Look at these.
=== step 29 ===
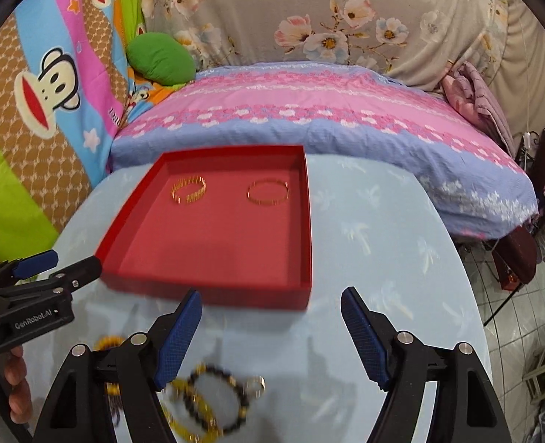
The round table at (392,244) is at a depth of ten inches.
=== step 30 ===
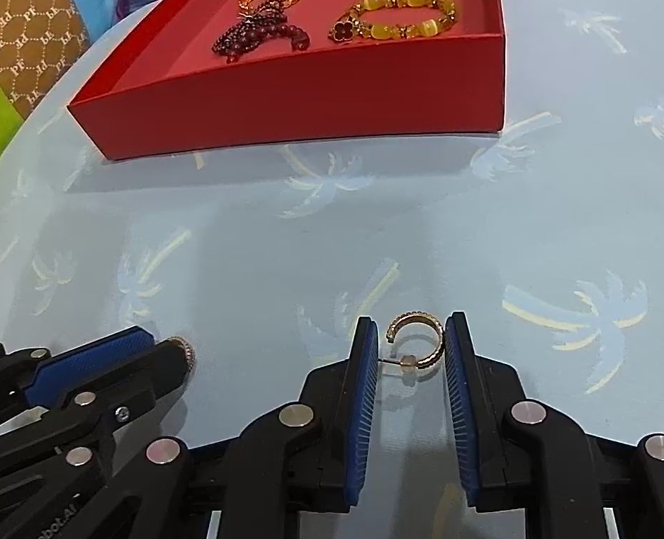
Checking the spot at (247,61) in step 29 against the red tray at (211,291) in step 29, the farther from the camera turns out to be the spot at (247,61) in step 29.
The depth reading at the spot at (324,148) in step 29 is seventeen inches.
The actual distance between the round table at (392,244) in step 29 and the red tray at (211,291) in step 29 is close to eight inches.
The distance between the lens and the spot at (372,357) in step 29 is three inches.
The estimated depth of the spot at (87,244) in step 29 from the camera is eleven inches.
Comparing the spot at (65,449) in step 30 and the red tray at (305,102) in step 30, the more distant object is the red tray at (305,102) in step 30.
